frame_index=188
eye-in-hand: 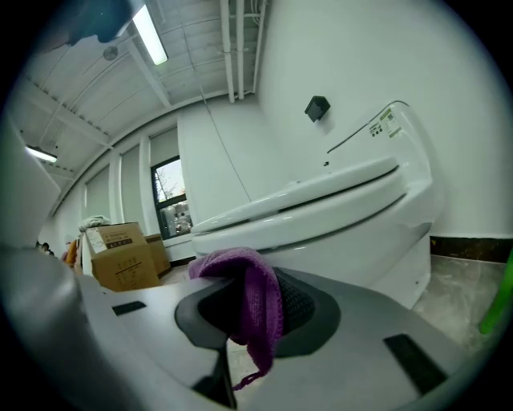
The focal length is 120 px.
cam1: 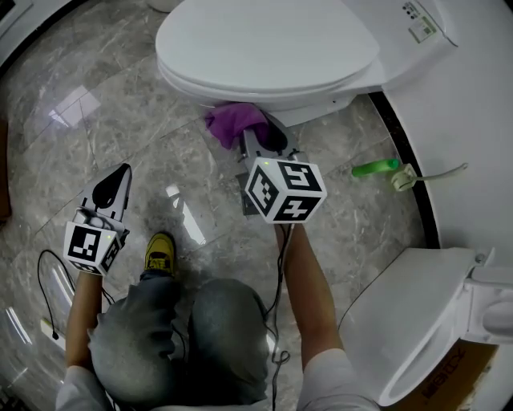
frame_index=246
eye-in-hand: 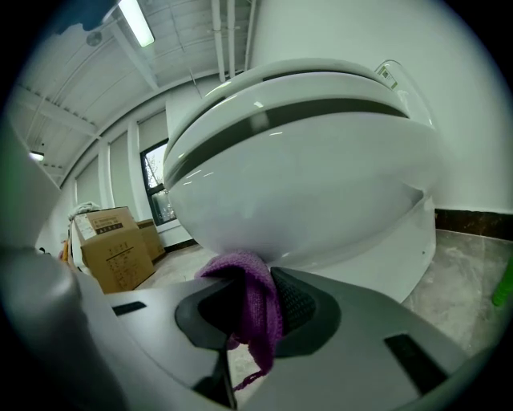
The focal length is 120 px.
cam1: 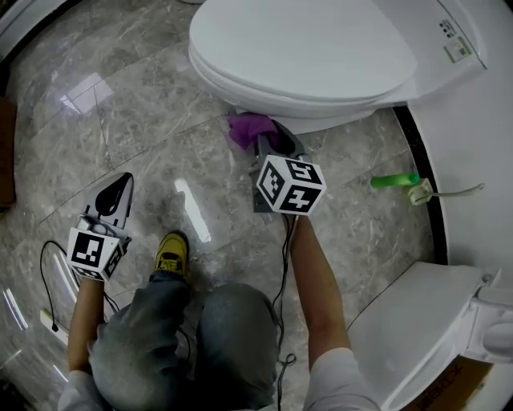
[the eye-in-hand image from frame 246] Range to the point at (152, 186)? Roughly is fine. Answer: I'd estimate 177 cm.
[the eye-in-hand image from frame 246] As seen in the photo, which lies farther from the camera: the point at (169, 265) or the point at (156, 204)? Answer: The point at (156, 204) is farther.
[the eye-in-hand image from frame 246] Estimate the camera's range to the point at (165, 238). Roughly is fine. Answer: Roughly 158 cm.
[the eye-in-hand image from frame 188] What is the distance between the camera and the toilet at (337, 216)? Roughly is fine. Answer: Estimated at 10 cm.
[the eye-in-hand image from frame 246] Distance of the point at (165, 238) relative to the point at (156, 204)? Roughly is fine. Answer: Roughly 70 cm in a straight line.
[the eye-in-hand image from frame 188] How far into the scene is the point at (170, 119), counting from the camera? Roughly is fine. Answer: About 175 cm from the camera.
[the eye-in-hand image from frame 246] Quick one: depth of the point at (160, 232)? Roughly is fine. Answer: Looks like 156 cm.
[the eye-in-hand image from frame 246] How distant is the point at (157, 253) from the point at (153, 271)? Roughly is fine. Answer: 43 cm or so.
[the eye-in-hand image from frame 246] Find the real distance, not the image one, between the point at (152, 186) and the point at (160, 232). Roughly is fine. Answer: Straight line: 88 cm.
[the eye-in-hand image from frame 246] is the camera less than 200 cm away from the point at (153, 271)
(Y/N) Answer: Y
